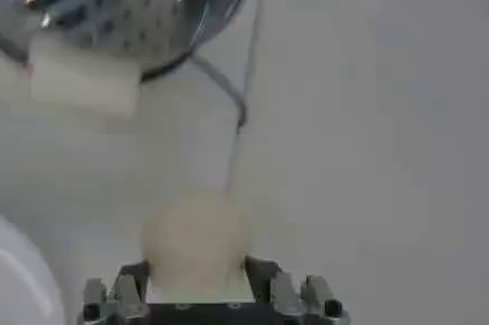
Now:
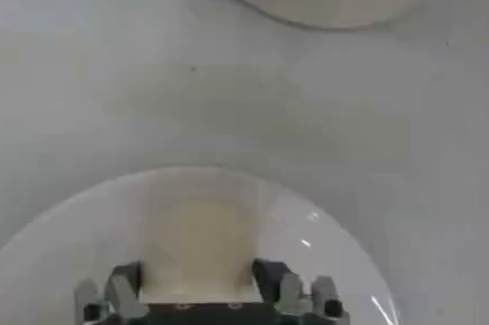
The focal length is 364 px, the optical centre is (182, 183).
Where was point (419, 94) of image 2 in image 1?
[115, 161]
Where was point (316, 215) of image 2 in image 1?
[9, 227]
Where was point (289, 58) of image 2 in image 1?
[23, 127]
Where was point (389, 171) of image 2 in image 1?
[83, 206]
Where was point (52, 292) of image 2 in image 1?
out of view
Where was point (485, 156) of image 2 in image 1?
[155, 204]
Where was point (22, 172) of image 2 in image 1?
out of view
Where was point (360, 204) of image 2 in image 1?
[58, 224]
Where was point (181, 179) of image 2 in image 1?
out of view
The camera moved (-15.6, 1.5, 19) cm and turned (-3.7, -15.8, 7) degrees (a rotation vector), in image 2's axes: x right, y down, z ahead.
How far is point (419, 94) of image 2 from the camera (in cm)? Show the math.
Same point in image 1: (115, 161)
Lens distortion: small
With the camera's turn undone = (115, 161) rotated by (3.7, 15.8, -7) degrees = (212, 140)
Disparity in x = 212 - 419 = -207 px
Pixels from centre = 212 - 182 = 30 px
Depth = (focal length * move right - pixels from centre * move ahead) / disparity = (364 * (-15.6) - 30 * 19) / (-207) = (-5678.4 - 570) / (-207) = -6248.4 / (-207) = 30.2 cm
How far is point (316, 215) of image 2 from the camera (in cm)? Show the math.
Same point in image 1: (9, 227)
Lens distortion: small
With the camera's turn undone = (9, 227) rotated by (3.7, 15.8, -7) degrees = (125, 214)
Disparity in x = 125 - 316 = -191 px
Pixels from centre = 125 - 182 = -57 px
Depth = (focal length * move right - pixels from centre * move ahead) / disparity = (364 * (-15.6) - (-57) * 19) / (-191) = (-5678.4 - (-1083)) / (-191) = -4595.4 / (-191) = 24.1 cm
